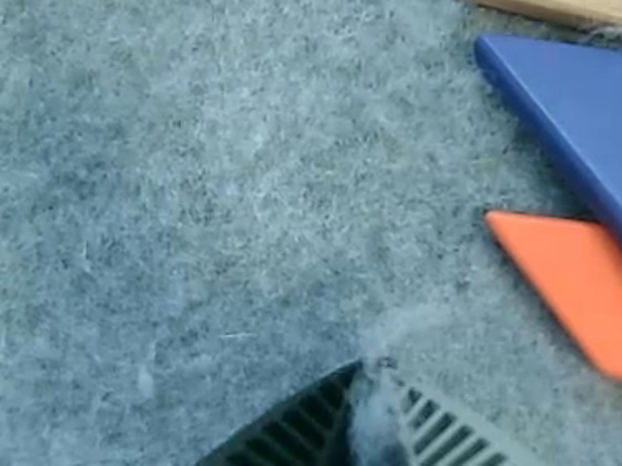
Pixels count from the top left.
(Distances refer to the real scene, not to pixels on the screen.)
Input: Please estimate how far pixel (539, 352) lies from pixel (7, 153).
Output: 12 centimeters
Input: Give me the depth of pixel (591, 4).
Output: 13 centimeters
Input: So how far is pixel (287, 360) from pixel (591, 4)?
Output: 9 centimeters
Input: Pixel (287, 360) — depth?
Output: 15 centimeters
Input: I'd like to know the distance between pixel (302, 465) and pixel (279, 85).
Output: 8 centimeters
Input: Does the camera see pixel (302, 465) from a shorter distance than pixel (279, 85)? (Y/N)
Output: Y
